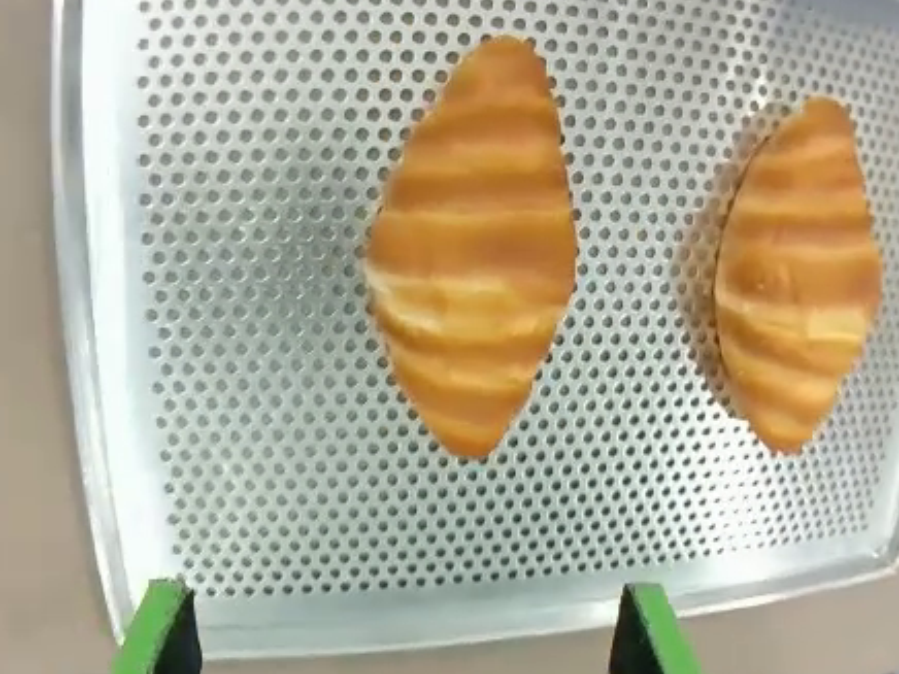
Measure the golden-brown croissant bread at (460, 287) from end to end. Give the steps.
True span ≈ 12.7 cm
Edges: (418, 410), (540, 60)
Apparent span = √((540 - 418)² + (410 - 60)²) = 371 px
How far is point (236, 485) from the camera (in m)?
0.289
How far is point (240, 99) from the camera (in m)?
0.244
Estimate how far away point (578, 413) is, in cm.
29.9
